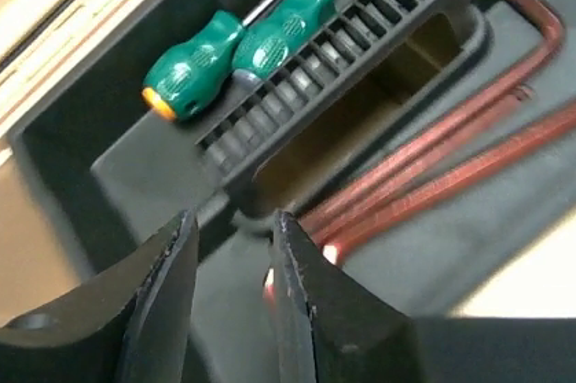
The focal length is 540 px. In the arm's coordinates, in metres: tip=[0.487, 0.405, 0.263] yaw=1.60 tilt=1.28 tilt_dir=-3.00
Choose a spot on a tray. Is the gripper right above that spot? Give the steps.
Tray: at (161, 169)
Where the gripper would land: (321, 280)
Error right in the picture ≈ -0.087 m
Error up in the picture ≈ 0.064 m
Picture right, in the arm's axes = (cos(yaw), sin(yaw)) = (cos(1.60), sin(1.60)) = (-0.029, 1.000)
Picture up, in the arm's axes = (-sin(yaw), cos(yaw)) = (-1.000, -0.029)
Move = error right * picture right + error up * picture up = -0.087 * (-0.029, 1.000) + 0.064 * (-1.000, -0.029) = (-0.061, -0.089) m
Goal = tip + move = (0.487, 0.405) + (-0.061, -0.089) = (0.426, 0.316) m
Distance to move = sqrt((-0.061)^2 + (-0.089)^2) = 0.108 m
Lined up (within 0.02 m)? 0.108 >= 0.02, so no
